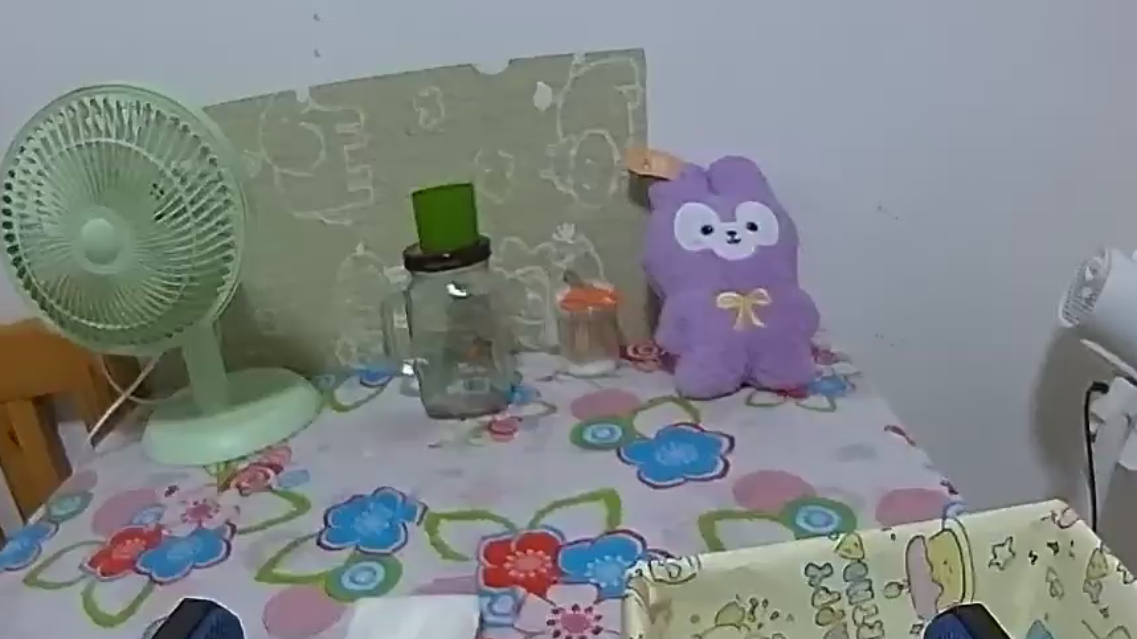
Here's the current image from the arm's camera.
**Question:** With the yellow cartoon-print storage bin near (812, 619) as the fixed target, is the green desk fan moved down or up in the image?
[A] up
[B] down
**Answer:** [B] down

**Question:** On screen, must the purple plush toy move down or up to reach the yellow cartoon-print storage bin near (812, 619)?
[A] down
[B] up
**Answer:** [A] down

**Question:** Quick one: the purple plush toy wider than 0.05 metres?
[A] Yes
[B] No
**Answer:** [A] Yes

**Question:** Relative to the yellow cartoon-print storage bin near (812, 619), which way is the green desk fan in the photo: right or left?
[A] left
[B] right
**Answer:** [A] left

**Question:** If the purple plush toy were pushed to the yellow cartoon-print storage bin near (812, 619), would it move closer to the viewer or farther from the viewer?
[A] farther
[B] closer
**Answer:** [B] closer

